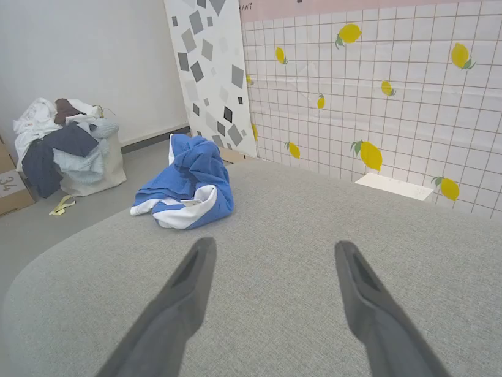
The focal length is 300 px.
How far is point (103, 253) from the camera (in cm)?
42.6
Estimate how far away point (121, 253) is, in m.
0.417
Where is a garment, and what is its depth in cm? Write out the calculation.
Pixel: (40, 170)
Edges: (30, 146), (53, 192)
Span in pixels = √((53 − 30)² + (192 − 146)²) = 51 px
Physical span ≈ 22.2 cm
Depth = focal length × physical span / span in pixels = 300 × 22.2 / 51 = 130.6 cm
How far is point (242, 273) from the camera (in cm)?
34.5
